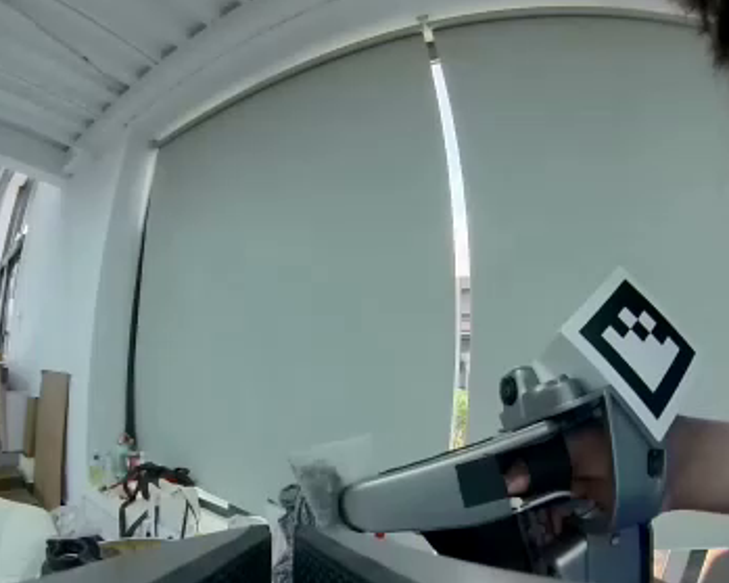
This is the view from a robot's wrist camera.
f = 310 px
Estimate the distance between the camera and the spot at pixel <498, 276>. [meters] -> approximately 0.936 m
distance from camera to the spot at pixel <51, 337> in meters? -> approximately 1.511 m
Estimate the true distance between the spot at pixel <360, 327> and the spot at pixel <19, 274>. [meters] -> approximately 3.708 m
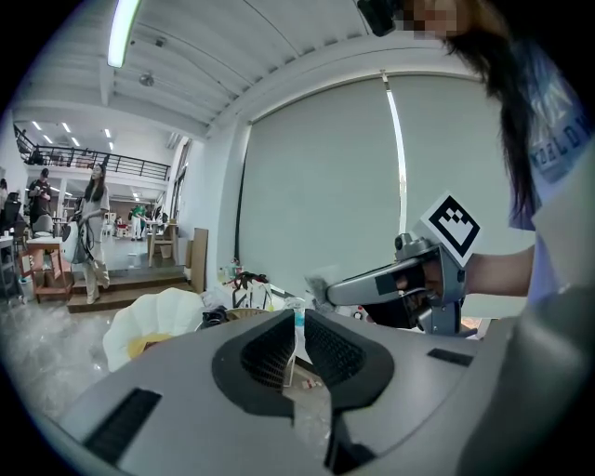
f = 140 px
Estimate the distance between the camera and the spot at pixel <426, 218>. [meters] -> approximately 0.122 m
distance from camera to the spot at pixel <282, 253> in meters? -> approximately 1.273 m
Estimate the true distance between the spot at pixel <183, 220> and the spot at pixel <378, 177>. [meters] -> approximately 3.397 m
